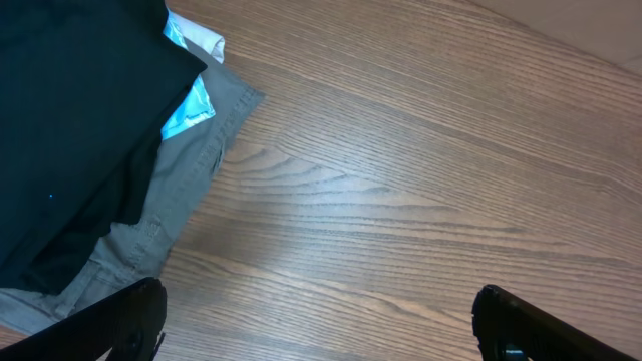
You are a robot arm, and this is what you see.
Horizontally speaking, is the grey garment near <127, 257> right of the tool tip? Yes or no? No
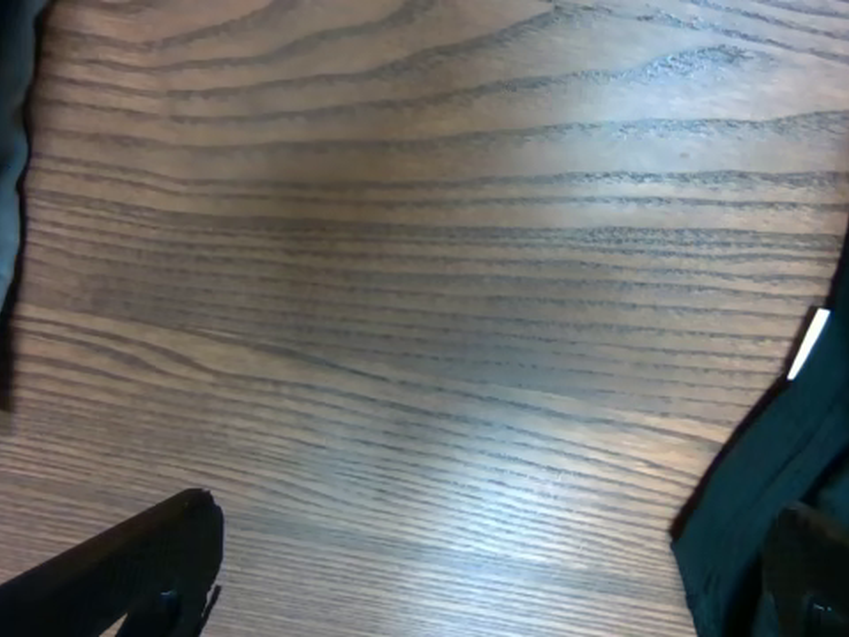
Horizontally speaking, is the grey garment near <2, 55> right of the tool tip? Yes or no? No
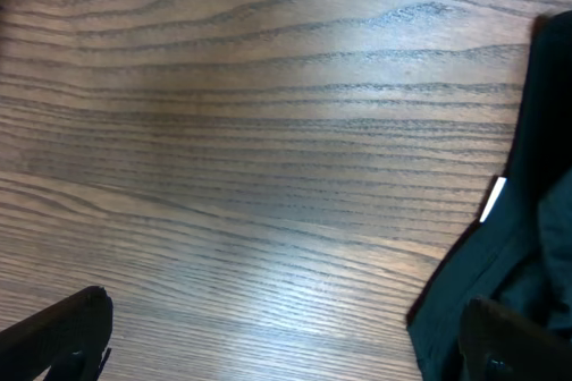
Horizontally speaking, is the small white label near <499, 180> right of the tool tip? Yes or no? Yes
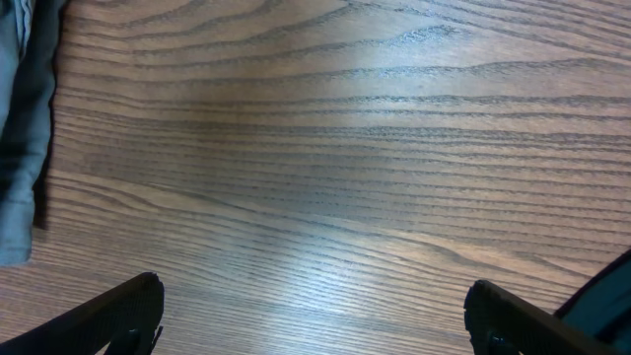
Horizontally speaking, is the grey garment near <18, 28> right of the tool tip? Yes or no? No
